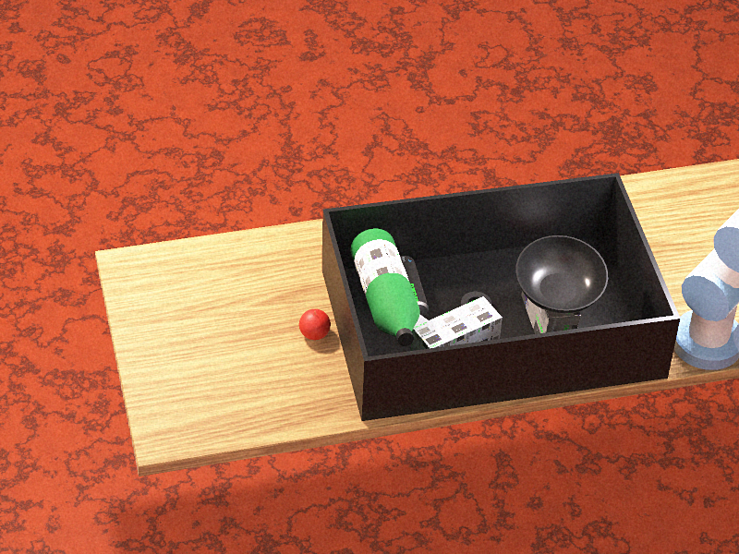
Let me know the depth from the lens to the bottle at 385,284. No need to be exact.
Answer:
around 3.8 m
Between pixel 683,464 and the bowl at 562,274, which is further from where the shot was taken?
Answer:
pixel 683,464
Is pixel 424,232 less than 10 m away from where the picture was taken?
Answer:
yes
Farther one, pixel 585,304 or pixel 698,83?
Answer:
pixel 698,83
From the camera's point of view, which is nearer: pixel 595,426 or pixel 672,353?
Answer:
pixel 672,353
